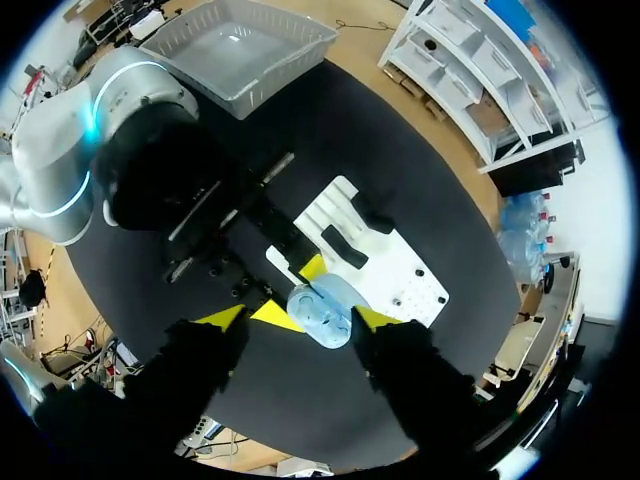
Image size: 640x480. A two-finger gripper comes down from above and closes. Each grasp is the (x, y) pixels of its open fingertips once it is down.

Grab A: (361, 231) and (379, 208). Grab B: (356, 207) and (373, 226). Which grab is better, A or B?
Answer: A

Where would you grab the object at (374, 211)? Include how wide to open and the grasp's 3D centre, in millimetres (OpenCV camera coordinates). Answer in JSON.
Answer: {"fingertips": [[356, 227], [375, 204]], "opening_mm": 47, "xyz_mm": [83, -25, 290]}

